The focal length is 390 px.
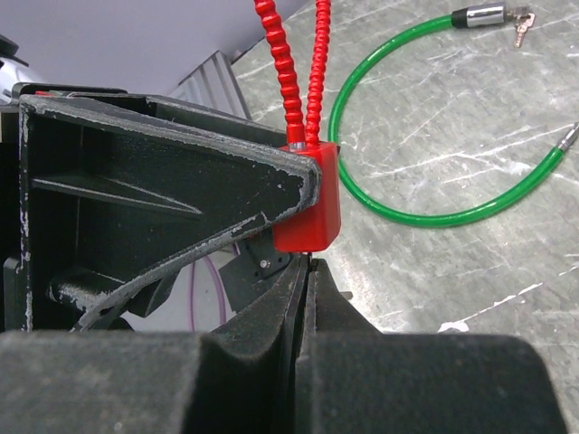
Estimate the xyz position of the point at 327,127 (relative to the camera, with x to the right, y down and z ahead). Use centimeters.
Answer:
(5.2, -12.1, 52.4)

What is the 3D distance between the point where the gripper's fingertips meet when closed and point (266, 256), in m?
0.376

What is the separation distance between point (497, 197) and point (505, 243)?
0.048 m

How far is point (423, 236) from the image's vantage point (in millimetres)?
431

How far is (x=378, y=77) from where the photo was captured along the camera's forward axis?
0.503m

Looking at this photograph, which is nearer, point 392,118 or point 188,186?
point 188,186

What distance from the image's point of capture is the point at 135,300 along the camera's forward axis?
0.608 ft

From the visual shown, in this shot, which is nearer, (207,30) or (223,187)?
(223,187)

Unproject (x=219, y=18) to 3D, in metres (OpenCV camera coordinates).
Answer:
(-0.108, -0.309, 0.618)

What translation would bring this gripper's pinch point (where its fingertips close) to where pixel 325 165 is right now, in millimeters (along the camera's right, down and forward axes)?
(3, -34, -31)

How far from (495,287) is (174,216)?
14.27 inches

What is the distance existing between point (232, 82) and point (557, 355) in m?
0.568

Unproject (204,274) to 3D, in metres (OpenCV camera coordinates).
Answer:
(-0.123, 0.083, 0.583)

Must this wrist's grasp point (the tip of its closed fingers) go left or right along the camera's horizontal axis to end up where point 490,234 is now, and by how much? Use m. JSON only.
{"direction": "right", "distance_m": 0.203}

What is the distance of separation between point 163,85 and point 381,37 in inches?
15.15

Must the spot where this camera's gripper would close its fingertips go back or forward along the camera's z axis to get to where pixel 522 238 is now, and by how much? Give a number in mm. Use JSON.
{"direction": "forward", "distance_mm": 228}

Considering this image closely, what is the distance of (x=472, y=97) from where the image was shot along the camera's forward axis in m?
0.433

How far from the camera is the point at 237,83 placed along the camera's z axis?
25.11 inches

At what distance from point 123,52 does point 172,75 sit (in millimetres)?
88

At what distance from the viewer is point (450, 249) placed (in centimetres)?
41.3

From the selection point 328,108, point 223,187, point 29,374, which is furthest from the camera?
point 328,108

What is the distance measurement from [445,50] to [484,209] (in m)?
0.208

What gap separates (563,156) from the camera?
1.220ft

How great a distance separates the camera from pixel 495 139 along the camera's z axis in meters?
0.410

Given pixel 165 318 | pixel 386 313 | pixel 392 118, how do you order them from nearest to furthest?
pixel 386 313 → pixel 392 118 → pixel 165 318

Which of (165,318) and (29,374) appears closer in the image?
(29,374)

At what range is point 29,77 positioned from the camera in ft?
1.910
